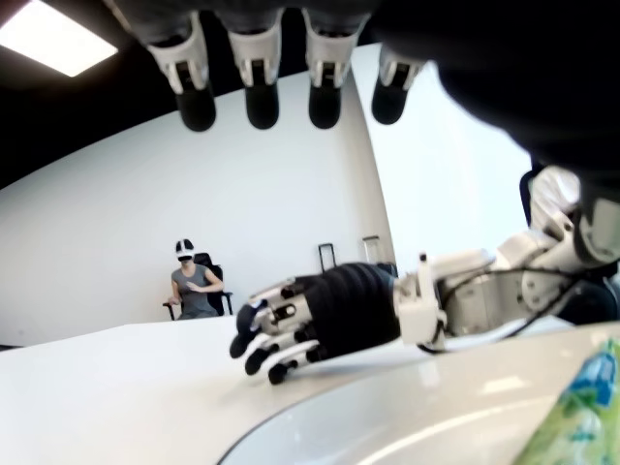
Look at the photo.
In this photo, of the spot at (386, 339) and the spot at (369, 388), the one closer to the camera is the spot at (369, 388).
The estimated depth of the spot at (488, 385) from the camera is 6.2 inches.
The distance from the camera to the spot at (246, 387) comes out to 10.9 inches.
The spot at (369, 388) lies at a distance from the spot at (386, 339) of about 4.8 inches.
